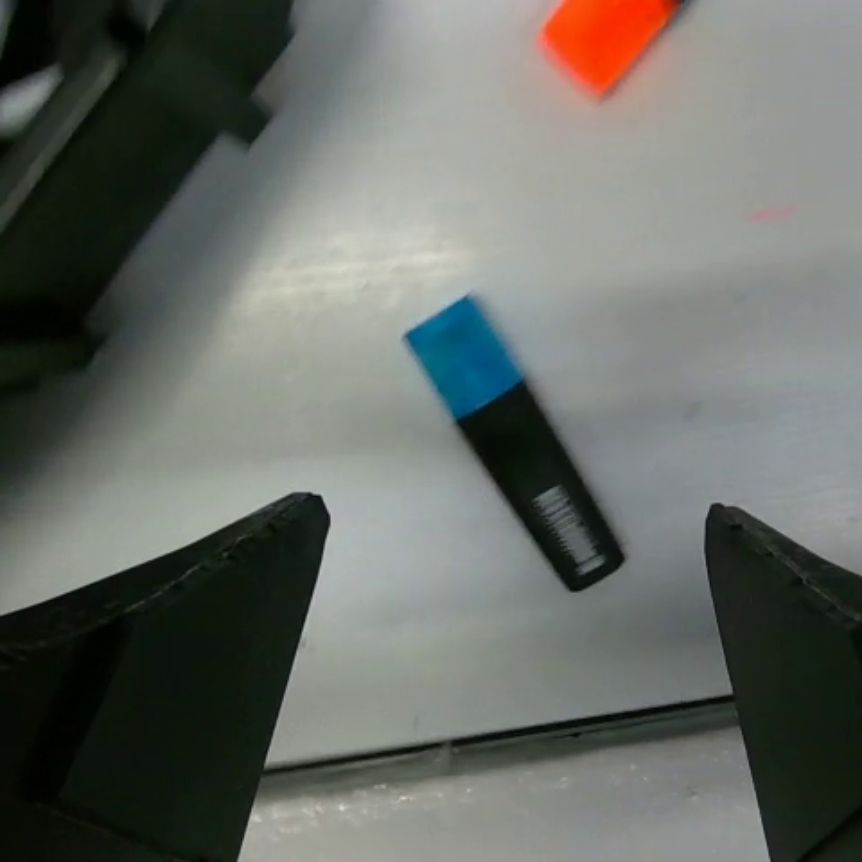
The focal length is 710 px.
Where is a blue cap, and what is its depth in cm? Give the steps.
Location: (466, 358)
Endpoints: (437, 314), (491, 401)
Apparent size = √((491 - 437)² + (401 - 314)²) = 102 px
Physical size ≈ 3.2 cm
Depth = focal length × physical size / apparent size = 710 × 3.2 / 102 = 22.3 cm
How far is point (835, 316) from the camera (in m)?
0.239
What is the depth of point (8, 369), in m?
0.190
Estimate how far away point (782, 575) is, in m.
0.103
